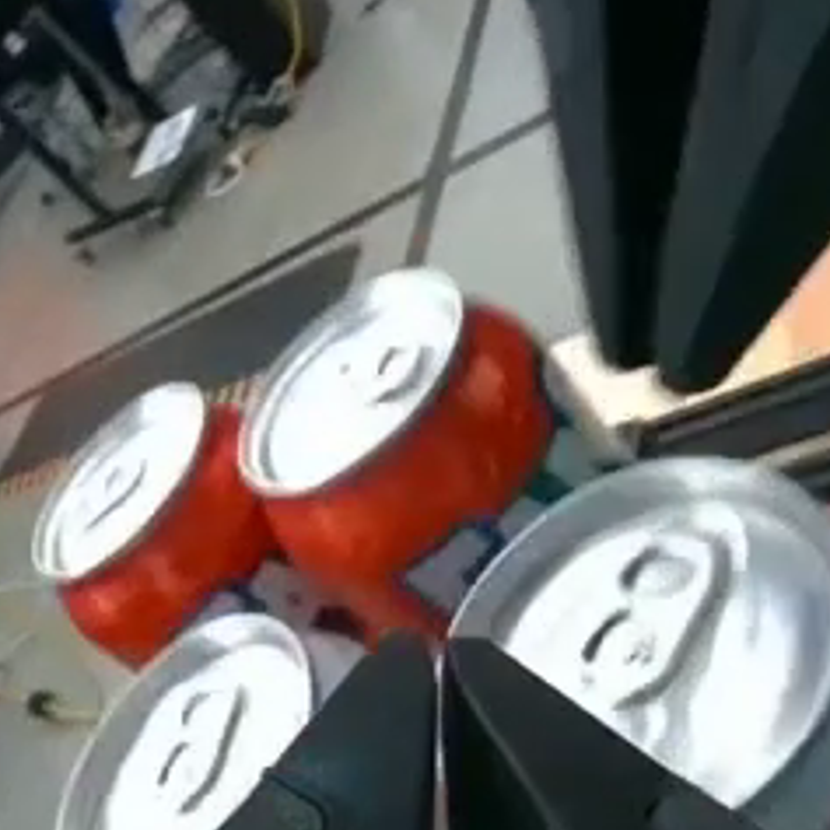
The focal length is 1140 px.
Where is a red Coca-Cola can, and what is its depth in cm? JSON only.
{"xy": [411, 450], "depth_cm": 19.6}
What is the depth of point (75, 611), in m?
0.248
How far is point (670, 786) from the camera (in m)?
0.073
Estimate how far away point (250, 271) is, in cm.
328.2
